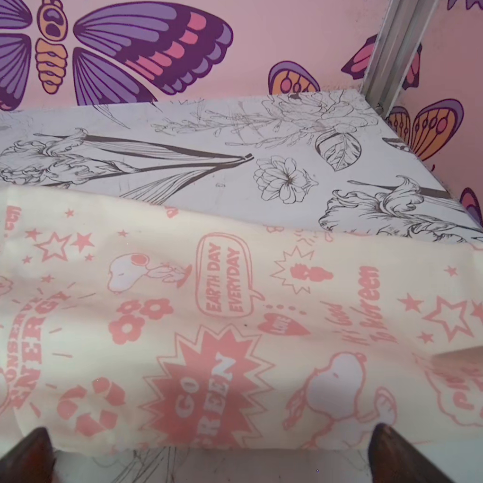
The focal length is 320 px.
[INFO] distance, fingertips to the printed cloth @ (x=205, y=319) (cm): 7.6
